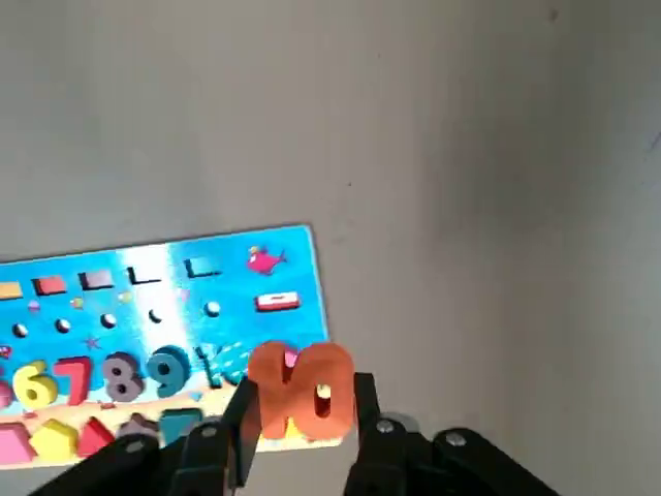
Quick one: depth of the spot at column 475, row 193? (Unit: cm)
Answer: 26.7 centimetres
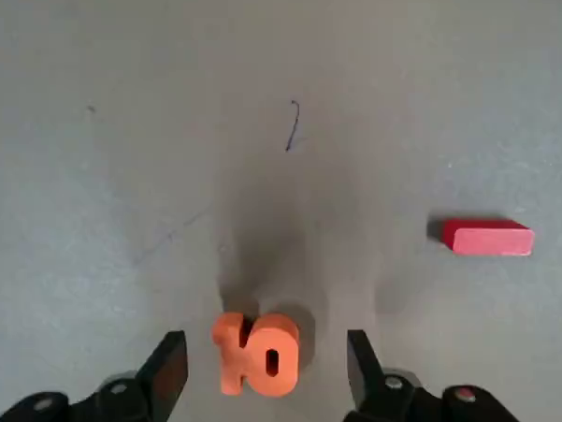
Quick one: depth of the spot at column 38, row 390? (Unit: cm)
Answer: 19.2 centimetres
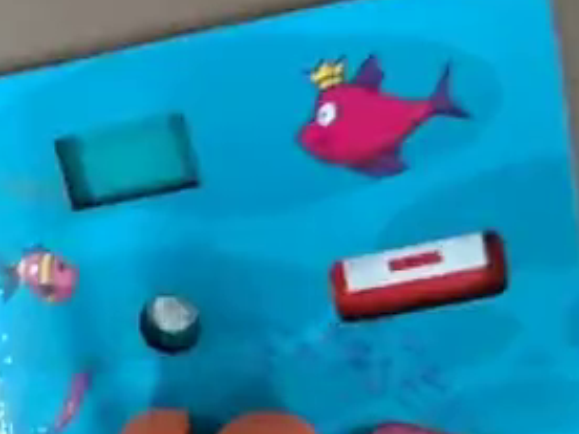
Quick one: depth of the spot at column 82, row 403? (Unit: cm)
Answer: 16.8 centimetres
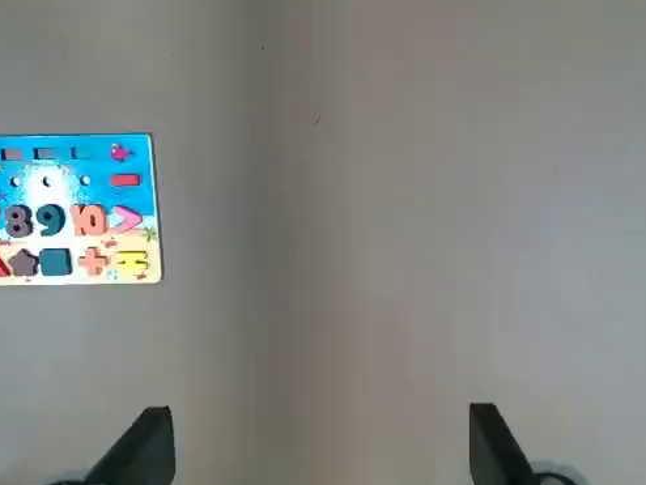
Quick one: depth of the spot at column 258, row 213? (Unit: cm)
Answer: 61.0 centimetres
